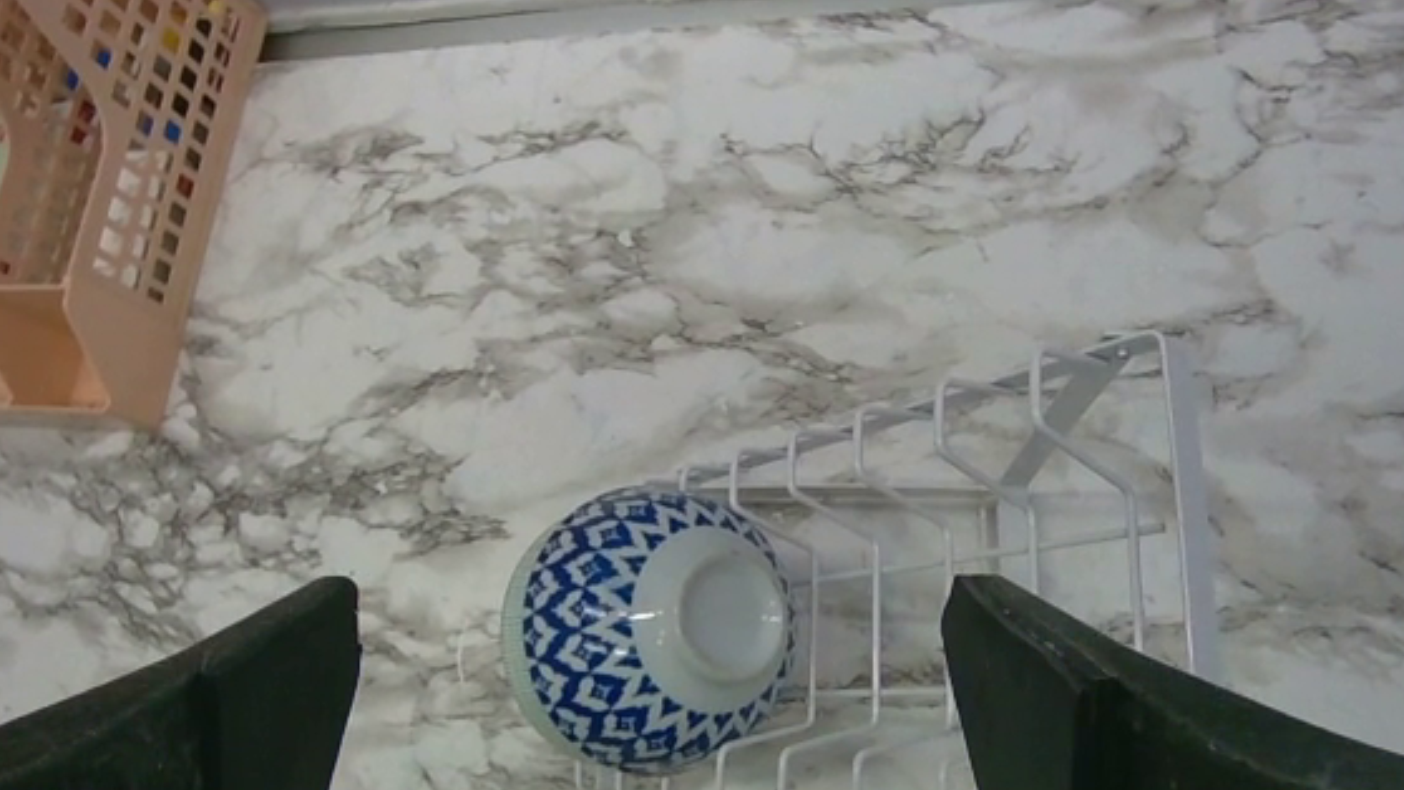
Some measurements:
the blue-and-white bowl near (650, 627) grip opening: 4.5 inches
the dish rack near (861, 522) distance from viewpoint: 19.7 inches
the blue-and-white bowl near (650, 627) / the dish rack near (861, 522) distance: 7.1 inches
